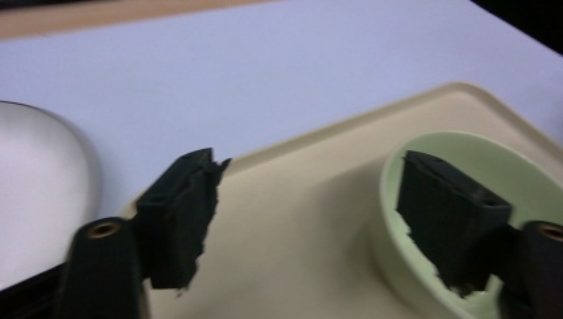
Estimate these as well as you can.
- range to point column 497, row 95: 33.3 centimetres.
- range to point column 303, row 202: 21.4 centimetres.
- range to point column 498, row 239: 7.0 centimetres.
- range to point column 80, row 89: 25.9 centimetres.
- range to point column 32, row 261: 16.6 centimetres.
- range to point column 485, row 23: 44.4 centimetres.
